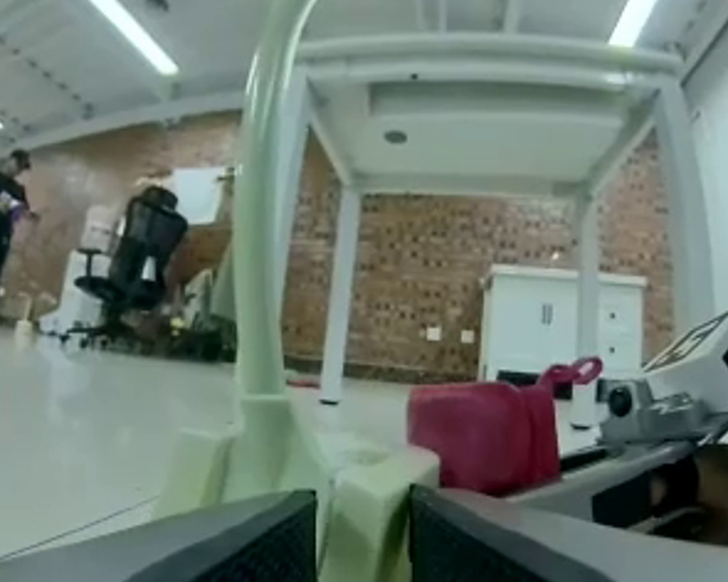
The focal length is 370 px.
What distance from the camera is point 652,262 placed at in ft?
8.280

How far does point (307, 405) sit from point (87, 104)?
17.695ft

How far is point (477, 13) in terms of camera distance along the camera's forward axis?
257.4 cm

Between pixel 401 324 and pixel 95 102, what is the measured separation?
479.4cm

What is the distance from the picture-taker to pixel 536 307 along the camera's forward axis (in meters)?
2.230

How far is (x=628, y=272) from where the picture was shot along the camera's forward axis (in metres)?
2.552

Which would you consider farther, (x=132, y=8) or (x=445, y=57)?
(x=132, y=8)

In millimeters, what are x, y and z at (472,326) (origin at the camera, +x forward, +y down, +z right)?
(2691, 263, 804)

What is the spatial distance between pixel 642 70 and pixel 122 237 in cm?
266.5

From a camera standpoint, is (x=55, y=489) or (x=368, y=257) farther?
(x=368, y=257)

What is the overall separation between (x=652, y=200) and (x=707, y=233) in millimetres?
2834

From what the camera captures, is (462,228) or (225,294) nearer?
(225,294)

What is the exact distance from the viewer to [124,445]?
423 mm

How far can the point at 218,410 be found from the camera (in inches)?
30.88

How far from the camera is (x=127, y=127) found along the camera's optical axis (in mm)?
3782

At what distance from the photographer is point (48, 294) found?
3.139 m

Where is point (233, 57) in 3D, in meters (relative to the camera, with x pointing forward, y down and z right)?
(3.289, -2.344, -1.297)

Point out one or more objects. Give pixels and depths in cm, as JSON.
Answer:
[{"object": "cloth", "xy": [482, 432], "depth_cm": 15.0}]
